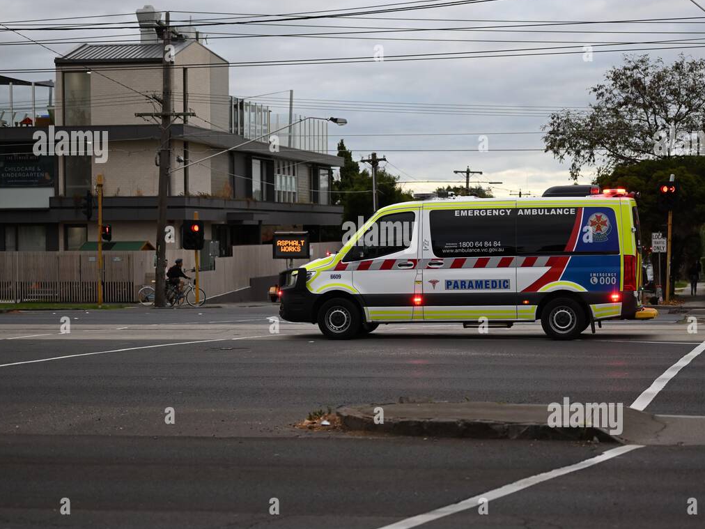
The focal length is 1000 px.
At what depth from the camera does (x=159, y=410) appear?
1116 centimetres

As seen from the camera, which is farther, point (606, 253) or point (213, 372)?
point (606, 253)

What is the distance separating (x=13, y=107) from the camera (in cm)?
5136

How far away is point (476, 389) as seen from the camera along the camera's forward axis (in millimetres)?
12185

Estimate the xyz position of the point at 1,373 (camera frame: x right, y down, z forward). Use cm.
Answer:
(-510, 159, 1463)

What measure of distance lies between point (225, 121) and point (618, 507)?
48.2 meters

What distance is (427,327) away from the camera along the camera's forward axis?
2257 cm

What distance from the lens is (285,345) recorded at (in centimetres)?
1818

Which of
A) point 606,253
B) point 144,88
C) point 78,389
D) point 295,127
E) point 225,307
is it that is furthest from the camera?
point 295,127

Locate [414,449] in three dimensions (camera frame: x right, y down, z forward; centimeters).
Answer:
(55, 164, 882)

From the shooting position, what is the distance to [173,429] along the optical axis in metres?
10.1

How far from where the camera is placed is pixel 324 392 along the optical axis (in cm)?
1237

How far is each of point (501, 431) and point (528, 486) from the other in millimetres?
1747

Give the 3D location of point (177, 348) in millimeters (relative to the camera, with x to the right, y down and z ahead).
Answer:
(-3123, 1504, 17885)

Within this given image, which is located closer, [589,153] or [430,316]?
[430,316]

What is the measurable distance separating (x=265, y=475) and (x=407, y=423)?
1906 millimetres

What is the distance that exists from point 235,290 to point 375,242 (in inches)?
1138

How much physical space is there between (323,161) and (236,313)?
35.2 meters

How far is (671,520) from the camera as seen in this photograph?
21.0ft

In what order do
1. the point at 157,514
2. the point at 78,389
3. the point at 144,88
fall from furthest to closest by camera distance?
the point at 144,88 → the point at 78,389 → the point at 157,514

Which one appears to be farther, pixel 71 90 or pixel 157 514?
pixel 71 90

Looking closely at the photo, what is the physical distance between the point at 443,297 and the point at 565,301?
7.34ft

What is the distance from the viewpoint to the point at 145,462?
8.58m
